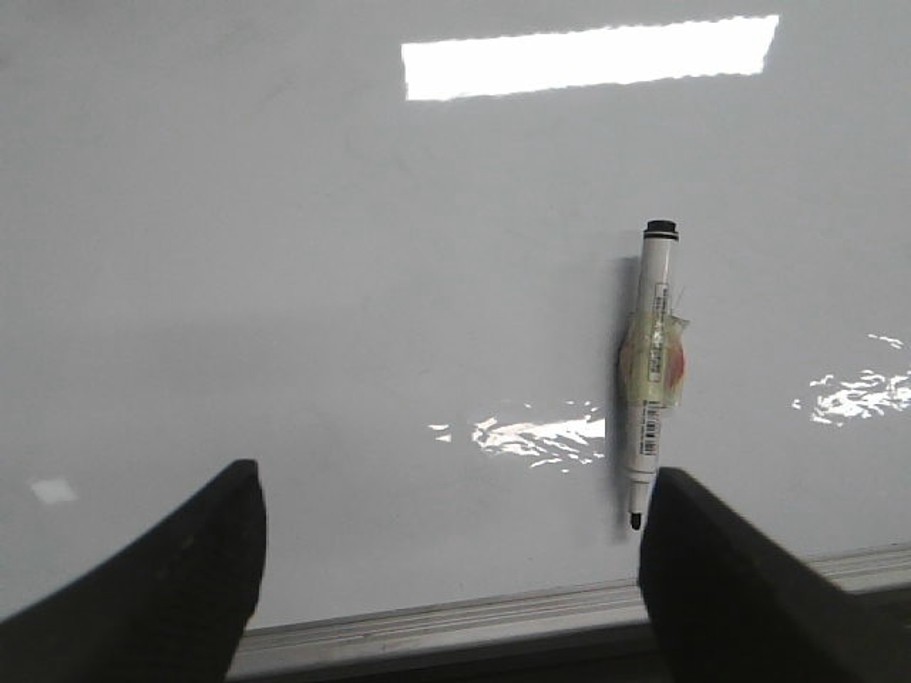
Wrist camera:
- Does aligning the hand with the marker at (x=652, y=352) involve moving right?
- Yes
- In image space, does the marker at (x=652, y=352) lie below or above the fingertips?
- The marker at (x=652, y=352) appears above the fingertips in the photo.
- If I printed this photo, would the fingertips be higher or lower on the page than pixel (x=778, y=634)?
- In the photo, the fingertips appear higher than pixel (x=778, y=634).
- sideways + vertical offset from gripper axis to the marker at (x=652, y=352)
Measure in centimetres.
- The gripper should go 9.0 centimetres right and 5.3 centimetres down.
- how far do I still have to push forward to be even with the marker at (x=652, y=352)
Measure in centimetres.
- About 18.7 centimetres, forward only.
